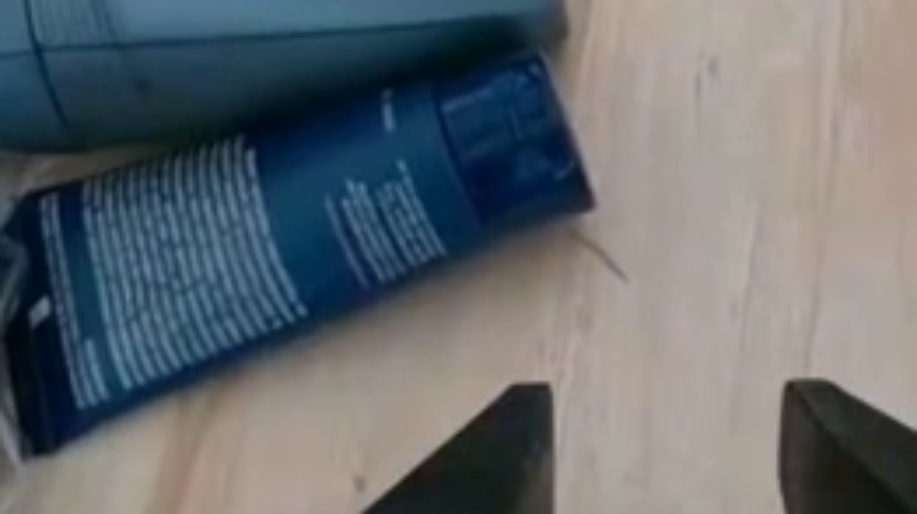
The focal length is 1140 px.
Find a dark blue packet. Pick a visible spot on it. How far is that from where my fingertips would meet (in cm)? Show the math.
Where the fingertips would meet: pixel (669, 428), depth ≈ 10.9 cm
Dark blue packet: pixel (218, 246), depth ≈ 17.9 cm
Forward = object depth − fingertip depth = 17.9 − 10.9 = 7.0 cm
Right of the fingertips ≈ -6.4 cm
Down from the fingertips ≈ -1.7 cm
Distance = √(forward² + right² + down²) = √(7.0² + (-6.4)² + (-1.7)²) = 9.6 cm
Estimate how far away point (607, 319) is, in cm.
19.0
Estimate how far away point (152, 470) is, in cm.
18.2
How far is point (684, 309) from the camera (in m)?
0.19
